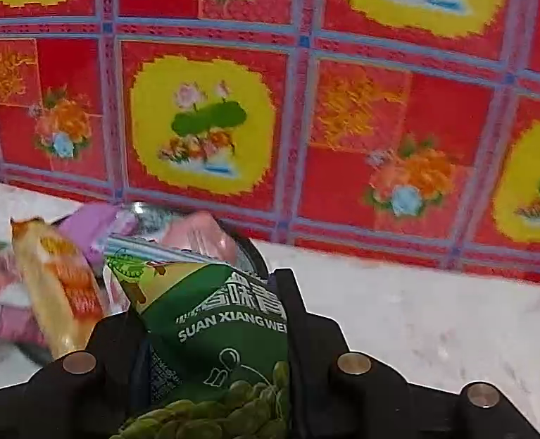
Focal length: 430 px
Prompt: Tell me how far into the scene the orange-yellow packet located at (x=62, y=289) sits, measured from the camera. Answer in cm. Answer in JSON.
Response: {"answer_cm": 19.2}

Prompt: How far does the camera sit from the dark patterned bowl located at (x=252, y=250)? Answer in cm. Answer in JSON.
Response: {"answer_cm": 30.6}

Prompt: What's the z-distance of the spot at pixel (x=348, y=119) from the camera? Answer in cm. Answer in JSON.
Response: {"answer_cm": 29.8}

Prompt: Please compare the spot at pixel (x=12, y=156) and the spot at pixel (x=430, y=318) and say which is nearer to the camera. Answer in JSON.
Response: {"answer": "spot at pixel (x=430, y=318)"}

